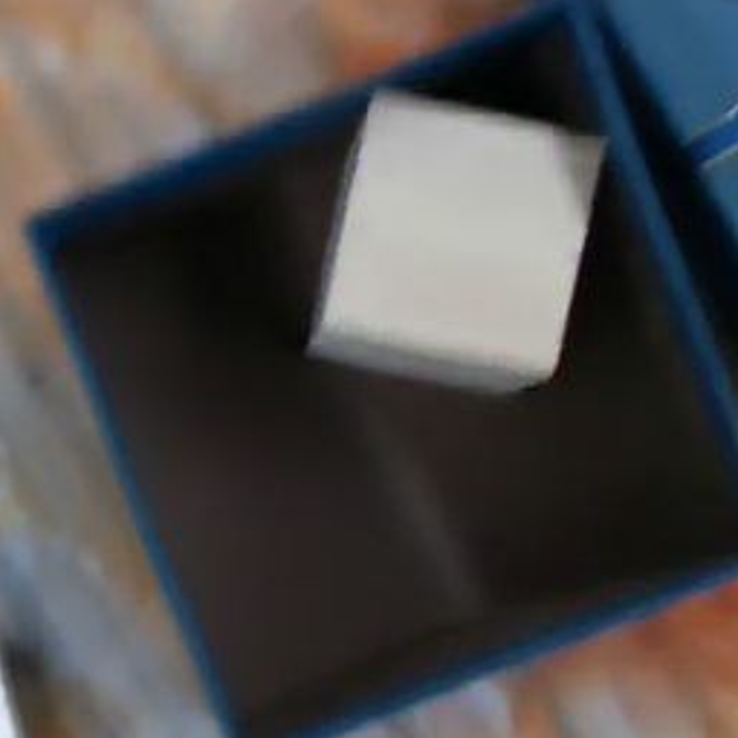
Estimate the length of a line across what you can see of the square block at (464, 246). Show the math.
True span: about 6.0 cm
Opposite edges: (341, 219), (575, 271)
Span in pixels = sqrt((575 - 341)^2 + (271 - 219)^2) = 240 px
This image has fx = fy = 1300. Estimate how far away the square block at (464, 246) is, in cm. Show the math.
Depth = focal length * true span / span in pixels = 1300 * 6.0 / 240 = 32.5 cm
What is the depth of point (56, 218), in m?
0.324
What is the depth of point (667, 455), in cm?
38.3
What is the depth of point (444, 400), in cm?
38.8
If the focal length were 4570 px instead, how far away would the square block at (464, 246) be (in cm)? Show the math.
Depth = focal length * true span / span in pixels = 4570 * 6.0 / 240 = 114.2 cm
